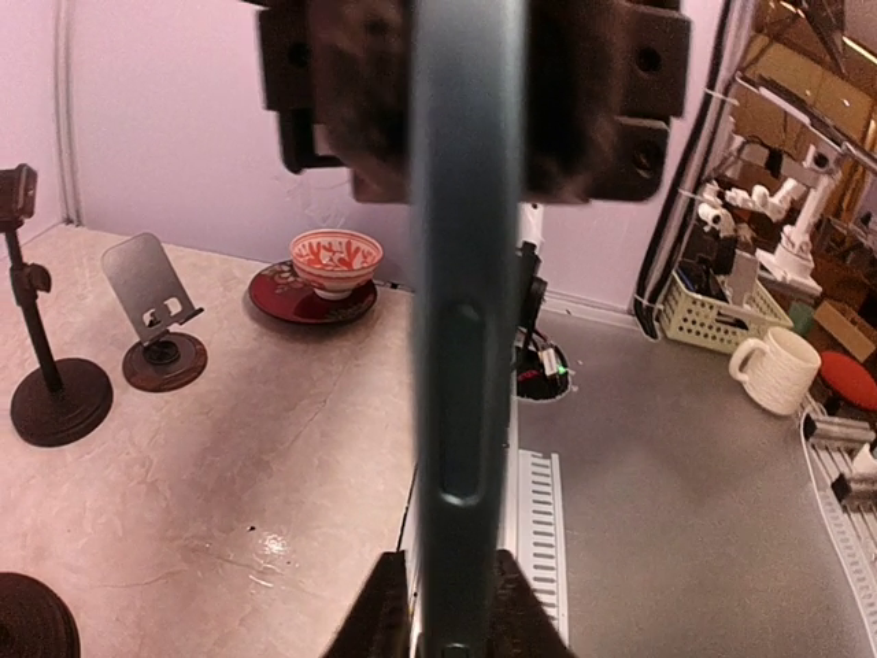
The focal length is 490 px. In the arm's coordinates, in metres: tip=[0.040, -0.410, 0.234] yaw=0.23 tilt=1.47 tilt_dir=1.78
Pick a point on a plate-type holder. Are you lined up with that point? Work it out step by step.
Plate-type holder: at (169, 359)
Where the gripper would land if lowered vertically: below the picture
Gap right in the picture ≈ -0.236 m
Gap up in the picture ≈ 0.302 m
Picture right, in the arm's axes = (cos(yaw), sin(yaw)) = (cos(0.23), sin(0.23)) = (0.974, 0.228)
Picture up, in the arm's axes = (-sin(yaw), cos(yaw)) = (-0.228, 0.974)
Move = gap right × picture right + gap up × picture up = -0.236 × (0.974, 0.228) + 0.302 × (-0.228, 0.974) = (-0.299, 0.240) m
Goal = tip + move = (0.040, -0.410) + (-0.299, 0.240) = (-0.259, -0.170) m
Length of the move = √((-0.299)² + 0.240²) = 0.383 m
Lined up (within 0.02 m)? 0.383 ≥ 0.02, so no
